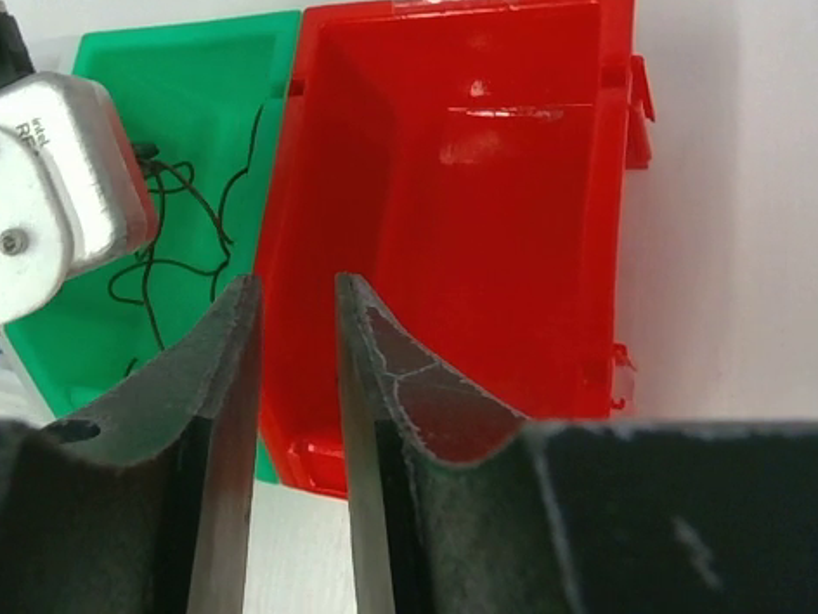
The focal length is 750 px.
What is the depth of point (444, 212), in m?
0.321
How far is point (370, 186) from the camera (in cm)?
32.8
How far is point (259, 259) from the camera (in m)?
0.268
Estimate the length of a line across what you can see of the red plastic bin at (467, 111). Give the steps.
True size ≈ 11.8 cm
Opposite edges: (259, 244), (616, 233)
Size in the image = √((616 - 259)² + (244 - 233)²) = 357 px
